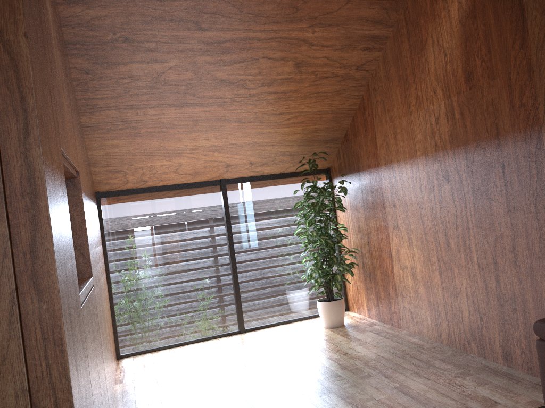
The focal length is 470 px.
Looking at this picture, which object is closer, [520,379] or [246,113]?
[520,379]

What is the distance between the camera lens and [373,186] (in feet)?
14.0

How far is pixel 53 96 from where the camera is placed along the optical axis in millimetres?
2003

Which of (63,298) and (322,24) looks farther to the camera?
(322,24)

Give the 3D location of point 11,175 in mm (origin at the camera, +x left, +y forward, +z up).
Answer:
(837, 1472, 97)

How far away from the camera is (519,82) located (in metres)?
2.62

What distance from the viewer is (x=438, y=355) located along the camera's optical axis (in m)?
3.34

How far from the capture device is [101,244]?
166 inches

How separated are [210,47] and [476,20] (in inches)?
69.3

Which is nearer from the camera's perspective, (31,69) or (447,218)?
(31,69)

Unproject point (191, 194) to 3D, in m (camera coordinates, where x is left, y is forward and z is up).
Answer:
(0.88, 4.65, 0.12)

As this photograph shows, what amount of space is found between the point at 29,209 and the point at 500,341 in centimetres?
280

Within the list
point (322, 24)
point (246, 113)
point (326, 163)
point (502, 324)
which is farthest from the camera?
point (326, 163)

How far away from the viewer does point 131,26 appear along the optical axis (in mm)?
3058

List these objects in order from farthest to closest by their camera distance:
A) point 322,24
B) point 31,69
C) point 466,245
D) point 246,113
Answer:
point 246,113
point 322,24
point 466,245
point 31,69

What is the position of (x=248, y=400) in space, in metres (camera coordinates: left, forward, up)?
(0.20, 2.98, -1.22)

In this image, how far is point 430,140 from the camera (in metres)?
3.42

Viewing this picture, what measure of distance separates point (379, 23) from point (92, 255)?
8.78ft

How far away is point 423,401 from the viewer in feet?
8.64

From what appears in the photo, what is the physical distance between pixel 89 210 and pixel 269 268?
2110mm

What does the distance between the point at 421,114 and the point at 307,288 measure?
2285 mm

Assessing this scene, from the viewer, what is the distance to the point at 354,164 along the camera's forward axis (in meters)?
4.57

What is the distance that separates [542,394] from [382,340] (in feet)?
4.78
